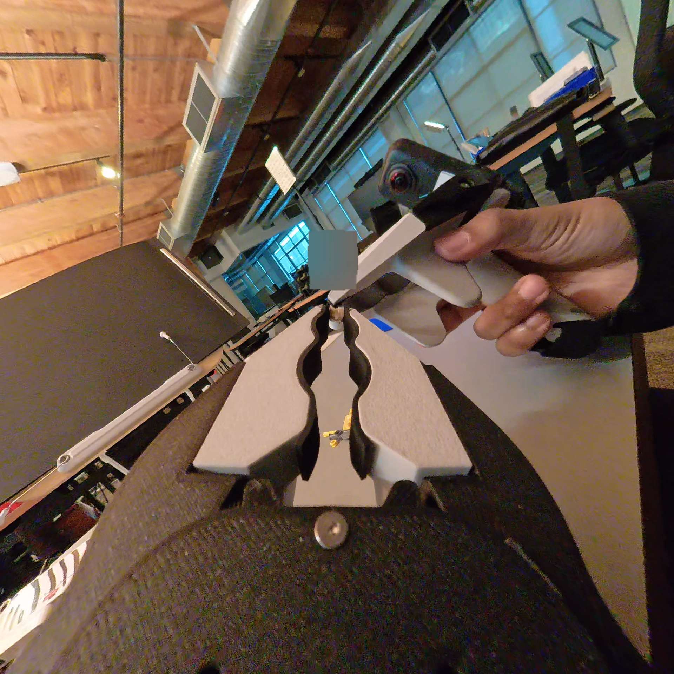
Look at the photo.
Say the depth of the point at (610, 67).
Close to 427.1 centimeters.

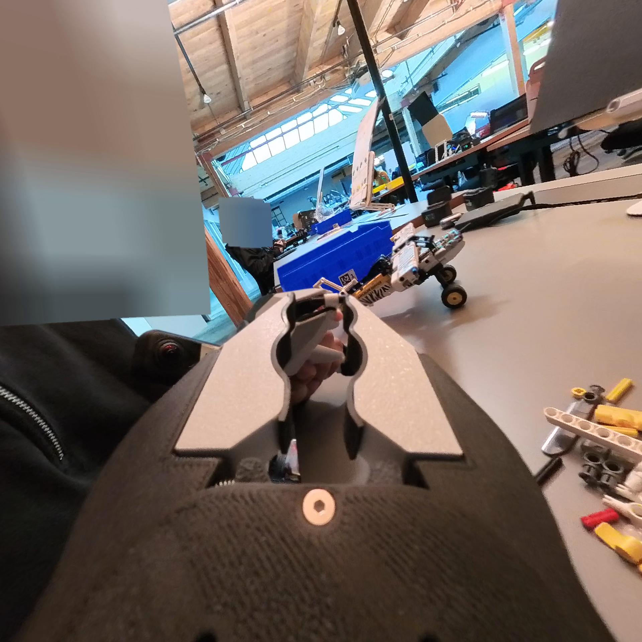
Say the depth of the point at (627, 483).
Close to 13.3 centimeters.

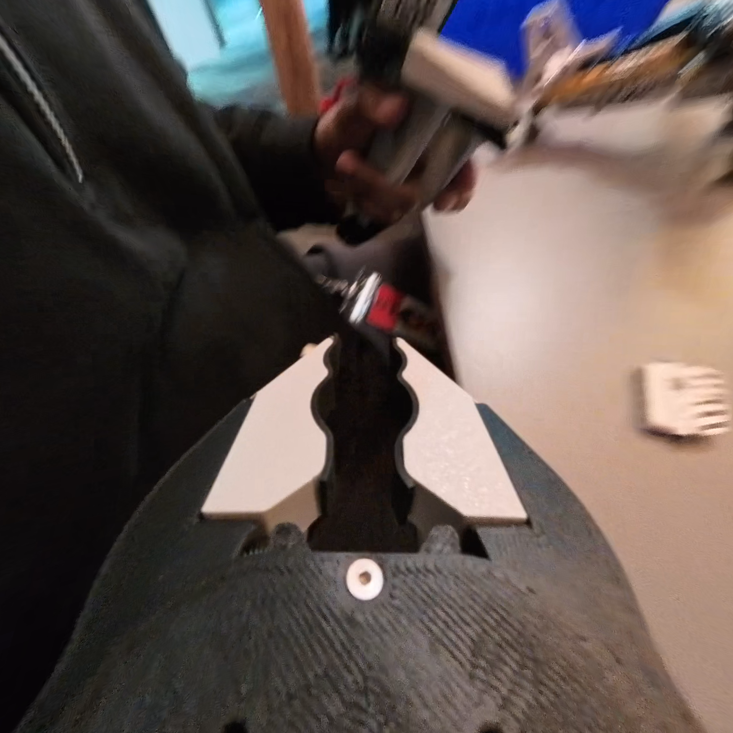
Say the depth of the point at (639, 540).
Close to 12.9 centimeters.

